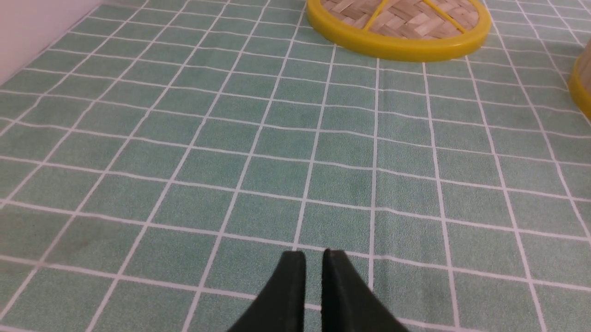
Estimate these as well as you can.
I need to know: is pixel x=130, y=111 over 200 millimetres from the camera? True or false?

true

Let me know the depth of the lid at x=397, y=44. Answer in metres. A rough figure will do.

I'd estimate 0.45 metres.

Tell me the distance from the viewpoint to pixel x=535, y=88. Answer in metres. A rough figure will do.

0.43 metres from the camera.

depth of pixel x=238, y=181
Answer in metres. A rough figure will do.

0.31 metres from the camera.

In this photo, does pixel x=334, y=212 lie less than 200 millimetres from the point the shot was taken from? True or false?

false

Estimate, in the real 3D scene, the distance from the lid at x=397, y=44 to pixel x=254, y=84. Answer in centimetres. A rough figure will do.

I'd say 16 centimetres.

